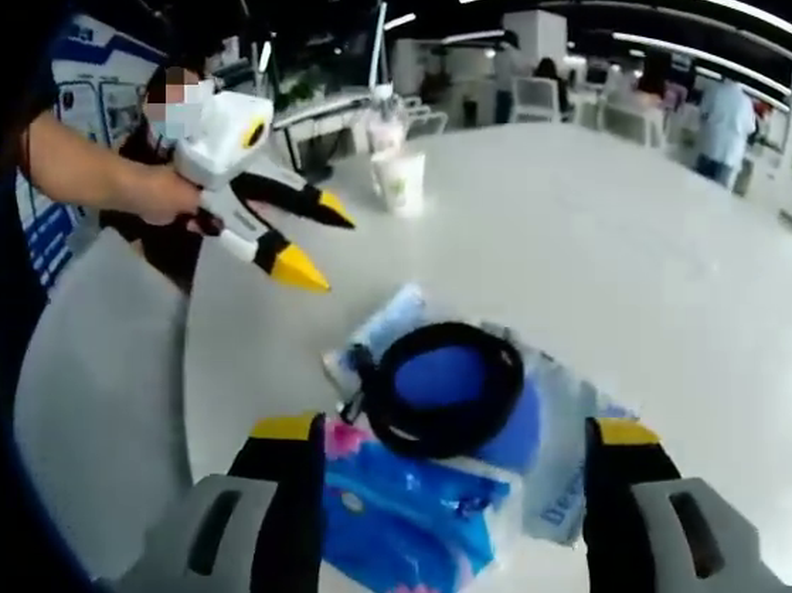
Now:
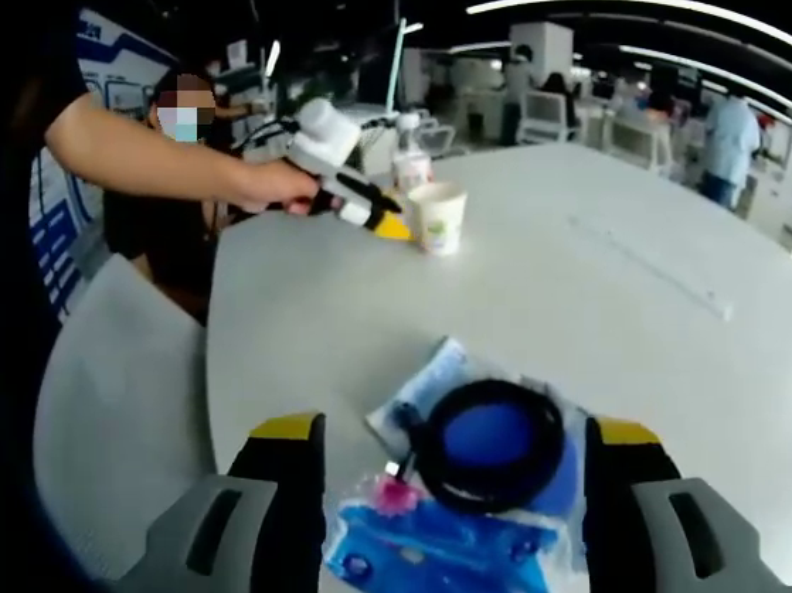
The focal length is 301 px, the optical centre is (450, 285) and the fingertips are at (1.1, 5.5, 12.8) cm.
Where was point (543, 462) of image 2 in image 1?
[497, 406]
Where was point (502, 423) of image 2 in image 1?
[456, 365]
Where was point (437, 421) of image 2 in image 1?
[389, 363]
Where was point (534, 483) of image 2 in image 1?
[487, 428]
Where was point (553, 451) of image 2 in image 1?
[508, 394]
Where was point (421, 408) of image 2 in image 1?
[374, 350]
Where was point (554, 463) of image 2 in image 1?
[509, 408]
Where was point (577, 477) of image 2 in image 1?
[539, 427]
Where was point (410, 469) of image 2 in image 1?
[356, 408]
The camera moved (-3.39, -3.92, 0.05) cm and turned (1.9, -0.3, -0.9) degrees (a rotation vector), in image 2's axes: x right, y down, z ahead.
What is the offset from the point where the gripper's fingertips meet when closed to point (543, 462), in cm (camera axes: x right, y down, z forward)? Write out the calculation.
Same point in image 1: (497, 406)
Lens distortion: too large to triangulate
Estimated depth ≈ 17.1 cm
Right of the camera ≈ 6.3 cm
Down from the camera ≈ 11.9 cm
From the fingertips = (right, down, depth) - fingertips = (6.3, 11.9, 17.1) - (1.1, 5.5, 12.8) = (5.2, 6.4, 4.3) cm
Between the fingers? no
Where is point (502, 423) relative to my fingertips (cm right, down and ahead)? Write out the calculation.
Same point in image 1: (456, 365)
Lens distortion: too large to triangulate
Estimated depth ≈ 20.4 cm
Right of the camera ≈ 3.8 cm
Down from the camera ≈ 10.2 cm
From the fingertips = (right, down, depth) - fingertips = (3.8, 10.2, 20.4) - (1.1, 5.5, 12.8) = (2.7, 4.7, 7.6) cm
Between the fingers? no
